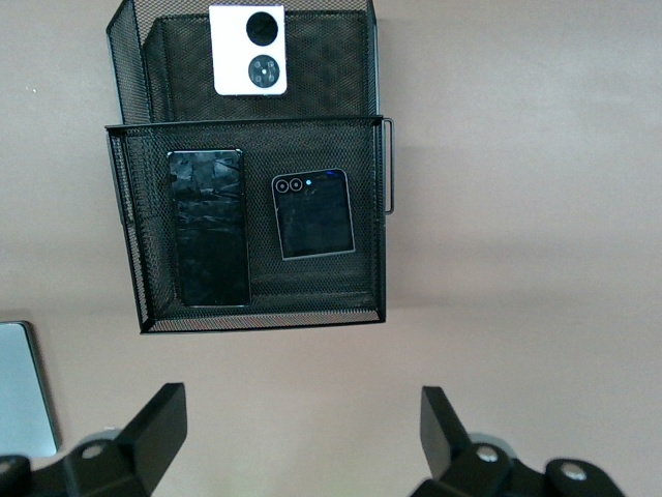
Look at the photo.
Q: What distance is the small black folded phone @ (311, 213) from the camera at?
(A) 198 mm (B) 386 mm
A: B
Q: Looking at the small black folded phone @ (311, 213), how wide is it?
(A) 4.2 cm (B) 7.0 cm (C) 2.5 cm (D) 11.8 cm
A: B
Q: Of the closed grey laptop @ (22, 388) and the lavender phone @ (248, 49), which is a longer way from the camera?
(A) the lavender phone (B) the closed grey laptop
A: B
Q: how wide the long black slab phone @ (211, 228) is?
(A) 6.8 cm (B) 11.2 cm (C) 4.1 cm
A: A
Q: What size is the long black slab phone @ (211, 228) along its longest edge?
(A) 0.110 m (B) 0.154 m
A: B
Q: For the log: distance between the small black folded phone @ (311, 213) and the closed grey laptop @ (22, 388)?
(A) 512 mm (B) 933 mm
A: A
